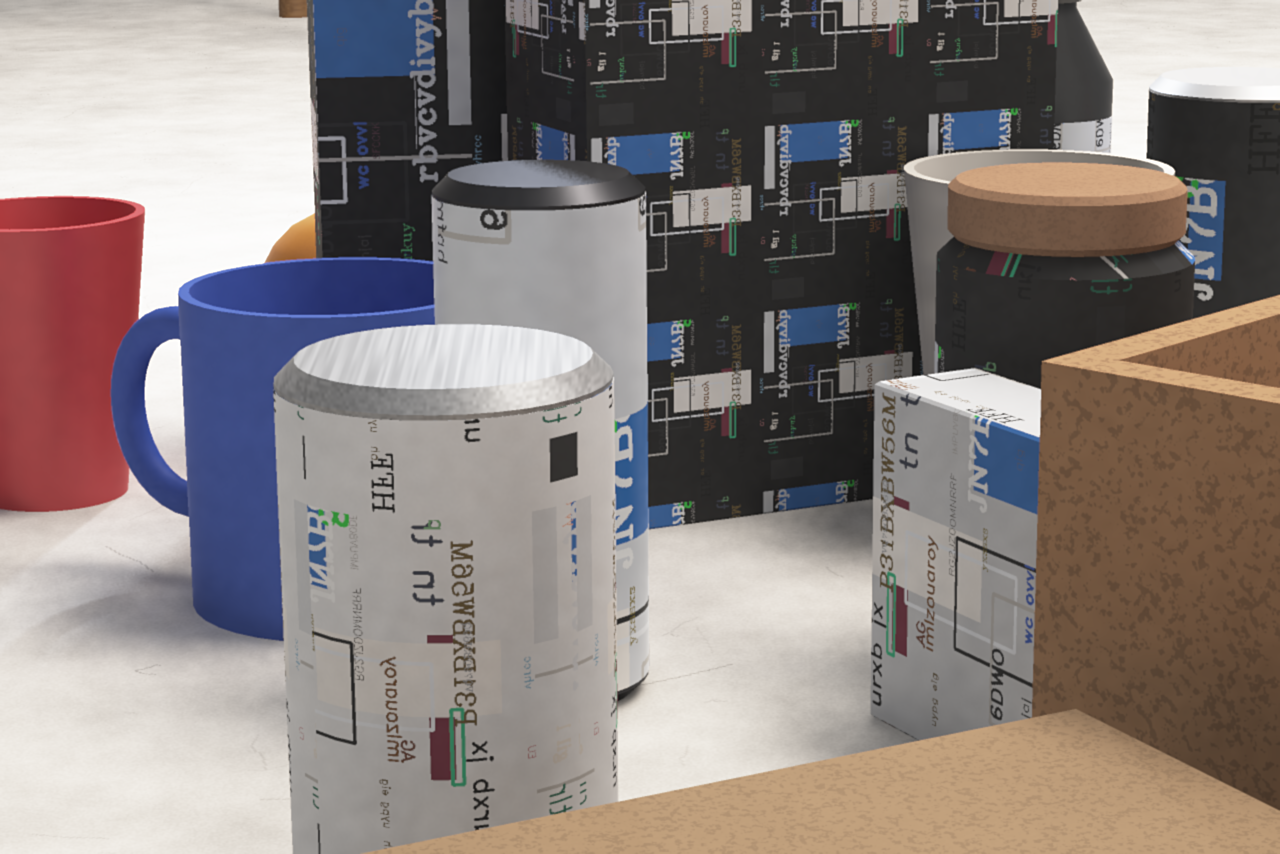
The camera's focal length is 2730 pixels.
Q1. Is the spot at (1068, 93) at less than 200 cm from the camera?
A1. yes

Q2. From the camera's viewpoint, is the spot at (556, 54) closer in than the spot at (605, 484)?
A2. no

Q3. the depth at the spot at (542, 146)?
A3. 84.4 cm

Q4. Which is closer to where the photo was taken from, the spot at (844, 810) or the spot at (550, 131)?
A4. the spot at (844, 810)

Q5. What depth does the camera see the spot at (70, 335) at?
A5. 85.8 cm

